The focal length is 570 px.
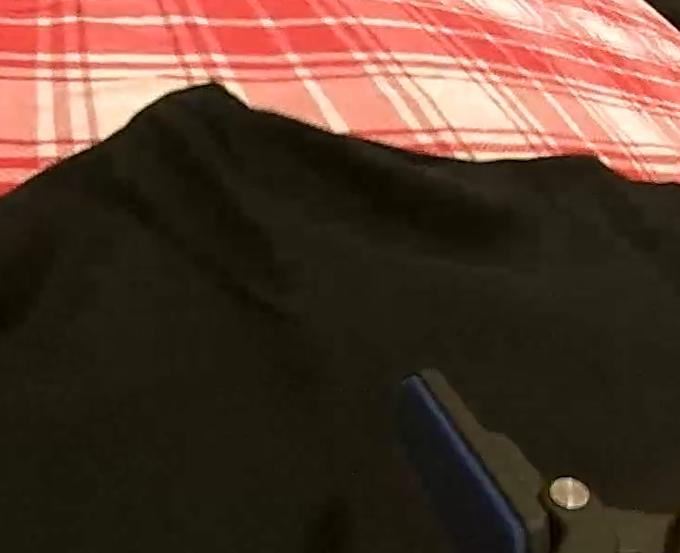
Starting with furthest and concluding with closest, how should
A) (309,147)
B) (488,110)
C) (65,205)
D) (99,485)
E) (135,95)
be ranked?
(488,110)
(135,95)
(309,147)
(65,205)
(99,485)

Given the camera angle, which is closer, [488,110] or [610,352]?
[610,352]

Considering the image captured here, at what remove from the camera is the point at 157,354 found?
0.470 ft

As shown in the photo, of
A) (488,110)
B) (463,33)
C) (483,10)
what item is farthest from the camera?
(483,10)

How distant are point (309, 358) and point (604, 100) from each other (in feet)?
1.135

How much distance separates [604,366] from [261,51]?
222 mm

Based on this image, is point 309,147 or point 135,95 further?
point 135,95

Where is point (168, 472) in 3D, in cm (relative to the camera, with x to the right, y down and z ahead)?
(-3.9, 4.8, 12.7)

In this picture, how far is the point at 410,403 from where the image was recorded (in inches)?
4.54

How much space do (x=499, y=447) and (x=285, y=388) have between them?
0.232ft

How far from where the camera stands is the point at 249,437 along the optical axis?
0.457ft

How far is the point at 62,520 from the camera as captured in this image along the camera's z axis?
0.111m

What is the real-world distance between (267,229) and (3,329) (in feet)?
0.272

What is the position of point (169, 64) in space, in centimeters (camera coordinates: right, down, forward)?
(-7.9, -10.2, 24.9)

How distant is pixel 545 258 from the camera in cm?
21.9

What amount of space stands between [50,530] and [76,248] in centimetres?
8.1

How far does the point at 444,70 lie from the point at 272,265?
0.206 meters

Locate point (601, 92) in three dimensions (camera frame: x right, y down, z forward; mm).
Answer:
(213, -131, 392)

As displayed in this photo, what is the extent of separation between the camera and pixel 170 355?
0.144 metres

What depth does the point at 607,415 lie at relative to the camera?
185 millimetres

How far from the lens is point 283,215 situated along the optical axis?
0.578 feet

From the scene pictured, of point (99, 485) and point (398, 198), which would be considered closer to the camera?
point (99, 485)

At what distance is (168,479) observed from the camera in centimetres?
12.6
